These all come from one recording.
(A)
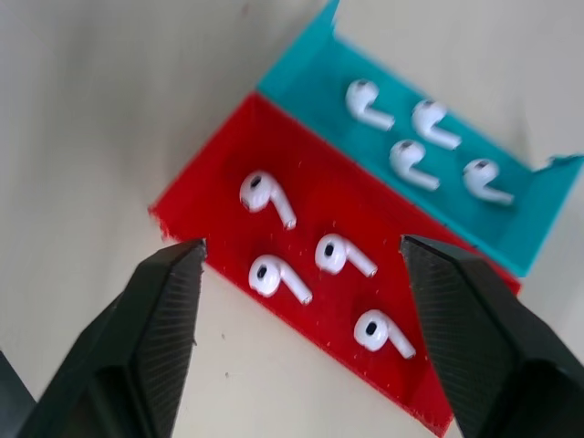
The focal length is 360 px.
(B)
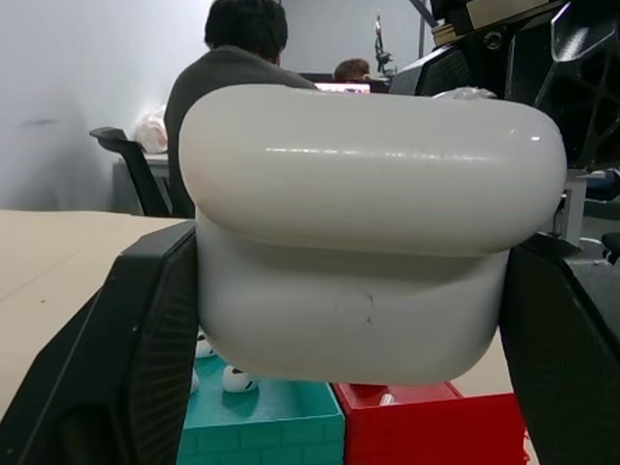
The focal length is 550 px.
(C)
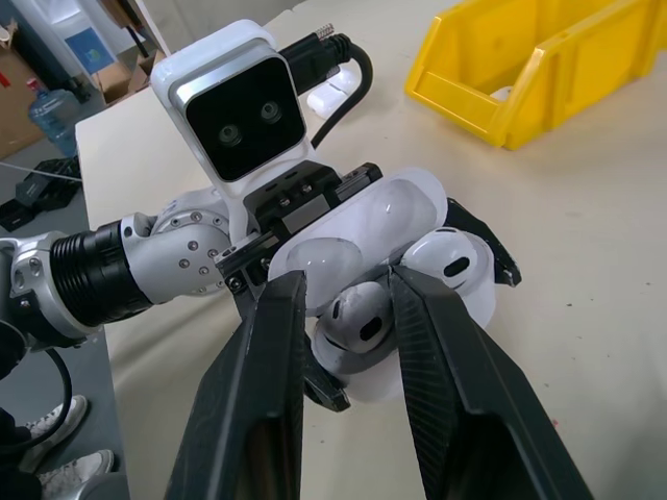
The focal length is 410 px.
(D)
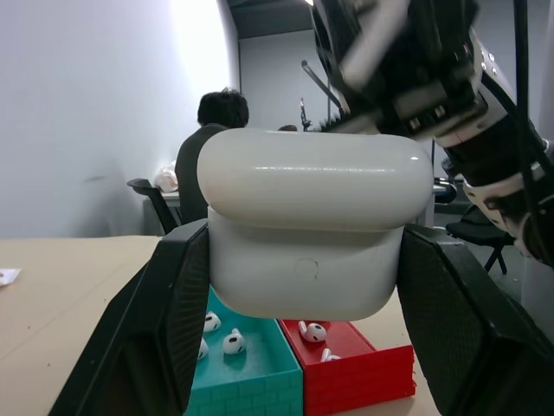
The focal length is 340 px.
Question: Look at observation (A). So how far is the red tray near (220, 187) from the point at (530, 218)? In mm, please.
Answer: 158

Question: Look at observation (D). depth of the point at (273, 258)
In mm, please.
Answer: 86

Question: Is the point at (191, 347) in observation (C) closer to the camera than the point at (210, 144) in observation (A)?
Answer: no

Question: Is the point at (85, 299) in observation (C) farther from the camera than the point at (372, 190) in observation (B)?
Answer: yes

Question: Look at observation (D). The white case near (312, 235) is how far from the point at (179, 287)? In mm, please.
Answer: 34

